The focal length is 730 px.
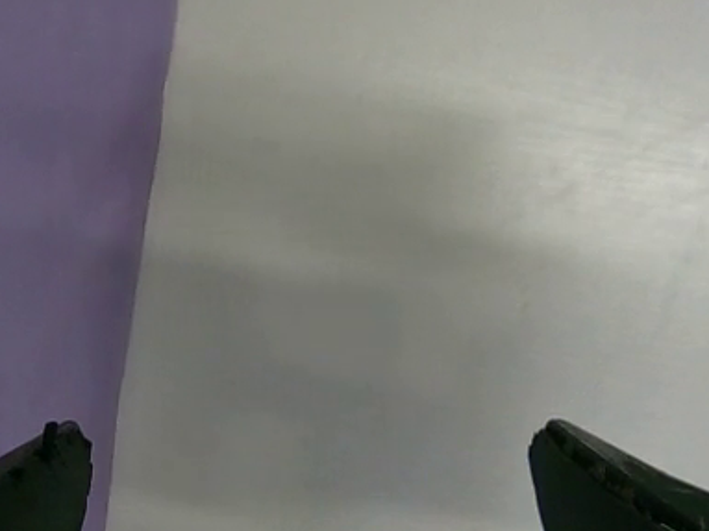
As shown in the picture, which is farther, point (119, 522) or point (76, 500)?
point (119, 522)

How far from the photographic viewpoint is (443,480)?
23.9 centimetres

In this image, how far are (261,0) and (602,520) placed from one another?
0.18 metres

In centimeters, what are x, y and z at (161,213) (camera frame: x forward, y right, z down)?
(23.8, -6.3, -1.7)

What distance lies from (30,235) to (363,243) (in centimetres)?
11.1

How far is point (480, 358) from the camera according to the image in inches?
9.15

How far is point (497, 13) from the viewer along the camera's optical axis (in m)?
0.22

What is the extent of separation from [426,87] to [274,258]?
70mm

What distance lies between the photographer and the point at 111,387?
0.25m

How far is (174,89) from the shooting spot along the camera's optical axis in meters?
0.23

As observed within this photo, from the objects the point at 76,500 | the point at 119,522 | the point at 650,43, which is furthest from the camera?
the point at 119,522

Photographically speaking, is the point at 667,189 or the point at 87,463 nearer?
the point at 87,463

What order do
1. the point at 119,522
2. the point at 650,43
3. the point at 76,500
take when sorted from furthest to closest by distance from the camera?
the point at 119,522
the point at 650,43
the point at 76,500

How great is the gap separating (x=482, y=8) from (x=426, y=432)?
0.431ft

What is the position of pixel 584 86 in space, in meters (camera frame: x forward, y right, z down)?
(0.219, 0.066, -0.052)

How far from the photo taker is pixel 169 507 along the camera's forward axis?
252 millimetres

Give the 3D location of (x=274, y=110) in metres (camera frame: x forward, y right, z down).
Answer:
(0.230, -0.025, -0.048)

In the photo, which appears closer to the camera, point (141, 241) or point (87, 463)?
point (87, 463)

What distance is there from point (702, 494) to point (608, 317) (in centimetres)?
12.9

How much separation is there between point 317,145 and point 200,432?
0.10 meters

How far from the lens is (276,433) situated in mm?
244

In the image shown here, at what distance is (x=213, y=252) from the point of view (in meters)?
0.24

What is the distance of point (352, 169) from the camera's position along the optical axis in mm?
230
